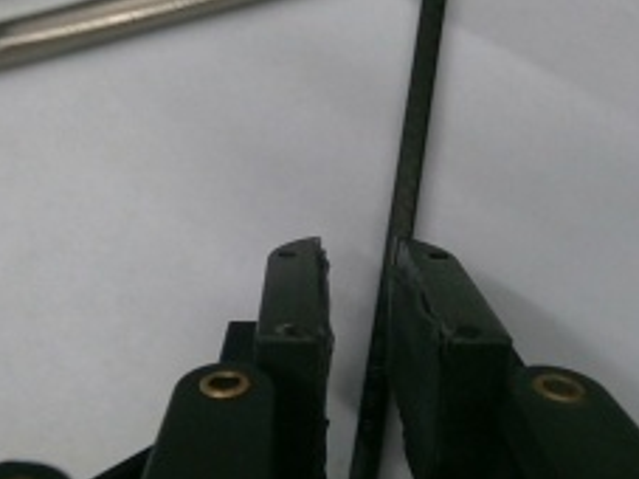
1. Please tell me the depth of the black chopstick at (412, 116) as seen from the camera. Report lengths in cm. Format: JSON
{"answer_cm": 13.5}
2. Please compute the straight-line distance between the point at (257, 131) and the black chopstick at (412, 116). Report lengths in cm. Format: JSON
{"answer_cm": 3.4}
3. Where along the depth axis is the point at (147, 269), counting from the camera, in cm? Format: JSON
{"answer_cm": 12.4}
